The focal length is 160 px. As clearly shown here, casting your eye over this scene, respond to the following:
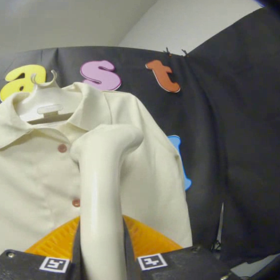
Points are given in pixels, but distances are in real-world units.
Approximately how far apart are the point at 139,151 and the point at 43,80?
609 mm

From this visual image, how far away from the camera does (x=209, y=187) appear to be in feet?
2.375

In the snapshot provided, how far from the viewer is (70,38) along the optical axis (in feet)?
5.245

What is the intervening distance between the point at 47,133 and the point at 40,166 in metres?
0.057

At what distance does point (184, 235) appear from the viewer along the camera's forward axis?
0.220 metres

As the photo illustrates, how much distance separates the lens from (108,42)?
1936mm

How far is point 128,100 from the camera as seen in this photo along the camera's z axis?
0.300m

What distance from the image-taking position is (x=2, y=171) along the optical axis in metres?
0.161

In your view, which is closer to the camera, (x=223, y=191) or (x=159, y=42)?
(x=223, y=191)

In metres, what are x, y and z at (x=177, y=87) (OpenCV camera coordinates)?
(0.224, -0.343, 0.877)

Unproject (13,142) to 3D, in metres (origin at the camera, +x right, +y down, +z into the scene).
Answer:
(-0.180, 0.002, 0.183)

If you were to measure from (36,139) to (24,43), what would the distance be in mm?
2122

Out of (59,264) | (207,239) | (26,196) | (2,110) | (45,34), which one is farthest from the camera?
(45,34)

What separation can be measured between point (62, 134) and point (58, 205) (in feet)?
0.382

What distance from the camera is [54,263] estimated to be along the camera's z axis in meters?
0.050

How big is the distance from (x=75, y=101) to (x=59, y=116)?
0.047 m

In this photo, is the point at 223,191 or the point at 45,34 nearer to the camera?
the point at 223,191

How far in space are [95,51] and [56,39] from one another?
4.568 feet

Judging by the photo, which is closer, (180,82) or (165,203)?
(165,203)

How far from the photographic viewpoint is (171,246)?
85mm

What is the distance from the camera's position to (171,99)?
83.6 centimetres

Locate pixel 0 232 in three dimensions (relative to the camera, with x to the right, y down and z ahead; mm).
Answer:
(-178, 146, 122)

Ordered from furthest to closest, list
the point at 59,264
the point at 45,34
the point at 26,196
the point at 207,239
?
the point at 45,34, the point at 207,239, the point at 26,196, the point at 59,264
